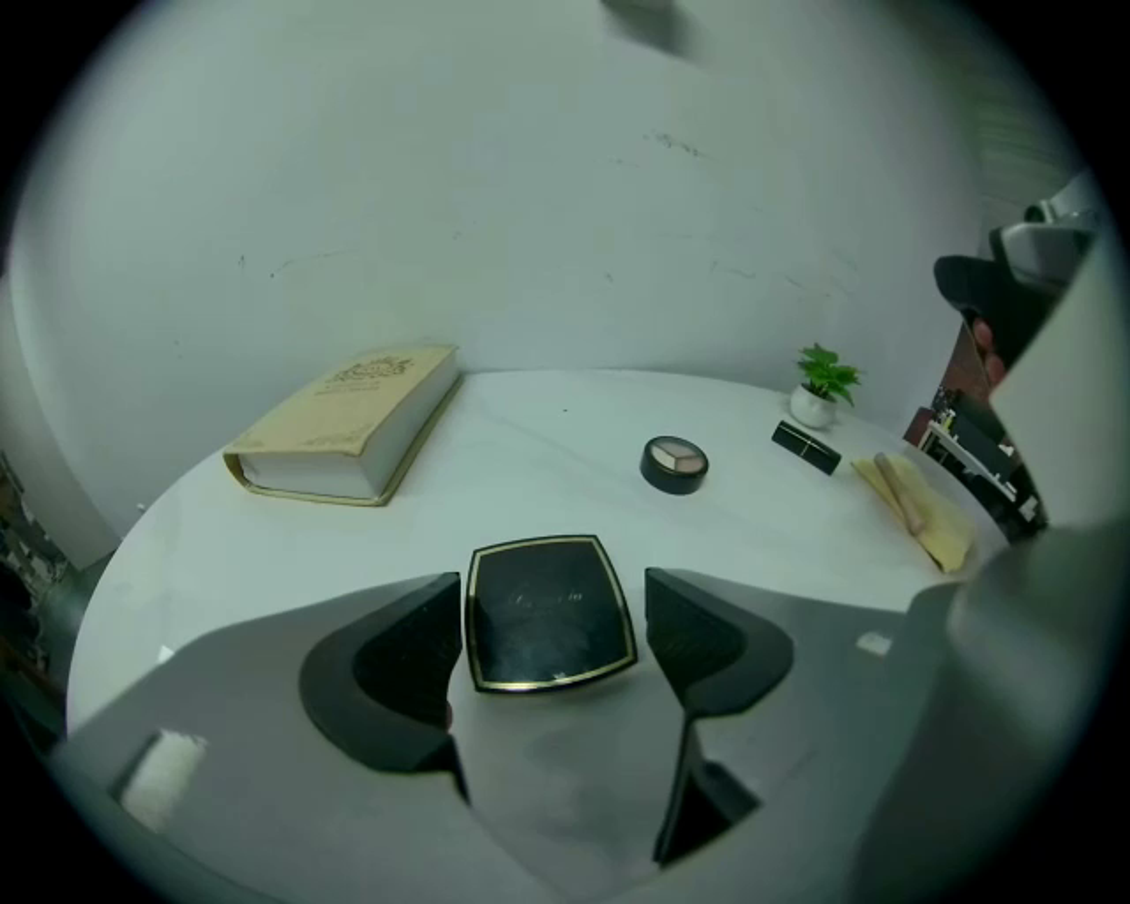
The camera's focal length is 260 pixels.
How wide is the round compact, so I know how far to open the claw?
roughly 4.6 cm
